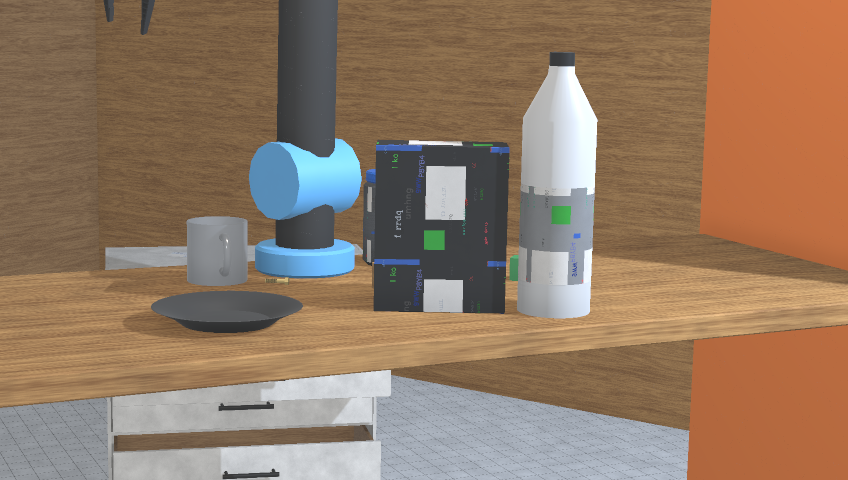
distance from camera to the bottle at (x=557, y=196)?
approximately 171cm
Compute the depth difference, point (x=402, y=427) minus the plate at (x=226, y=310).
approximately 264cm
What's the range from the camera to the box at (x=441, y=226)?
approximately 174cm
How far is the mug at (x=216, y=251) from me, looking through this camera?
approximately 188cm
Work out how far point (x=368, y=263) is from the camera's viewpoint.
approximately 205cm
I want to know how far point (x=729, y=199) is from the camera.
approximately 233cm
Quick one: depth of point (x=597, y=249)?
approximately 222cm
